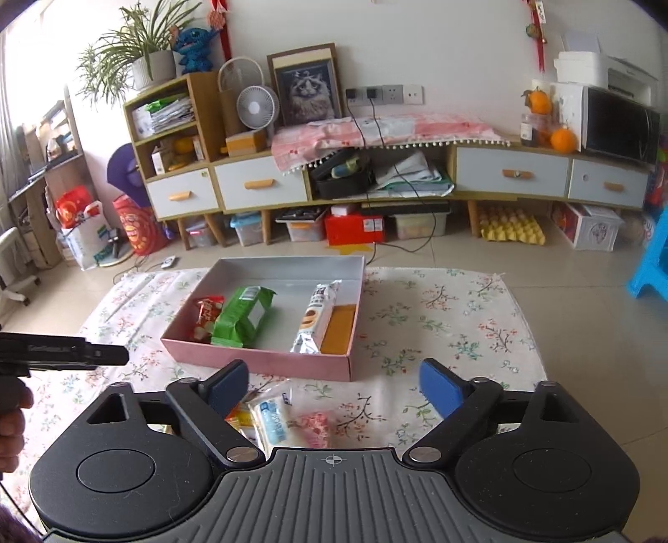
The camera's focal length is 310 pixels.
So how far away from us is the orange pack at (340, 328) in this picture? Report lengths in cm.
About 38.9 centimeters.
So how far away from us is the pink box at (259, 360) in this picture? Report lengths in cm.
About 33.9 centimeters.
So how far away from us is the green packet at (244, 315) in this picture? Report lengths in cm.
About 38.1 centimeters.
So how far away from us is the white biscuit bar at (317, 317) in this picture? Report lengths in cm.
About 38.0 centimeters.
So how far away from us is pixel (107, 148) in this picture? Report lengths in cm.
About 133.7 centimeters.
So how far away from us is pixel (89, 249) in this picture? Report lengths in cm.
About 143.5 centimeters.
